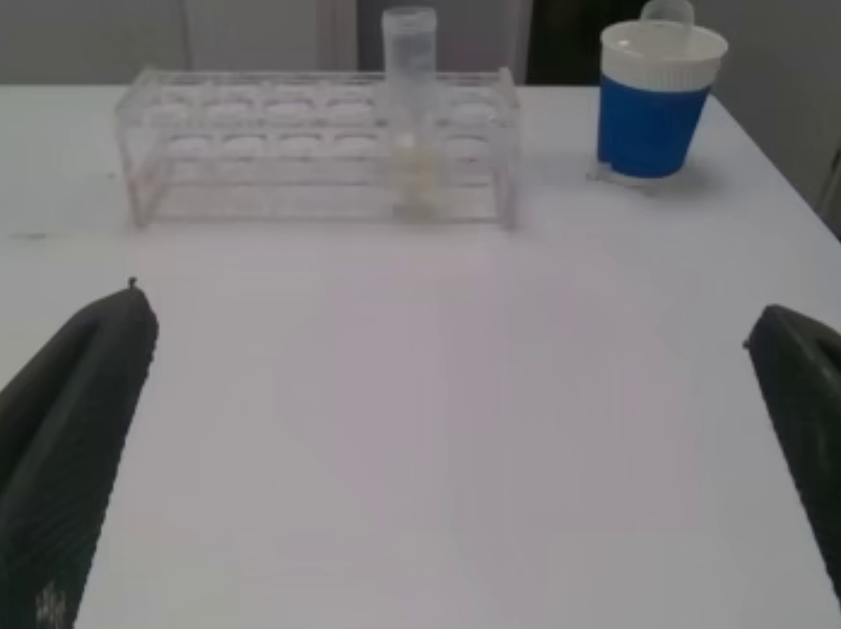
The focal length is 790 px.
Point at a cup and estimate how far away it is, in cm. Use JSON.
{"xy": [663, 51], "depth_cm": 48.7}
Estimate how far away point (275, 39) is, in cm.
118.3
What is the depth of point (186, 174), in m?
0.513
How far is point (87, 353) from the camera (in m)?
0.098
